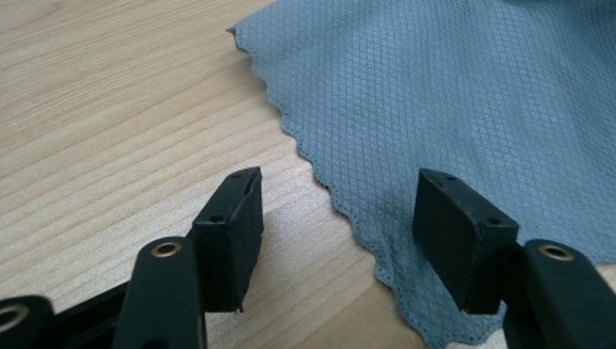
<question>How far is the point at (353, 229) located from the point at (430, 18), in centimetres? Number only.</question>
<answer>11.6</answer>
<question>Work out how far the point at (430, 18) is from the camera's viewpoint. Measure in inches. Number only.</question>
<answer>6.1</answer>
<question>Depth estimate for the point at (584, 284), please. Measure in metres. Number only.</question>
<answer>0.053</answer>
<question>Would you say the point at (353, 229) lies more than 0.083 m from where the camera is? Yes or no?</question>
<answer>yes</answer>
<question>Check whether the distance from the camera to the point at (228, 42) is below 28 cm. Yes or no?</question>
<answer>yes</answer>
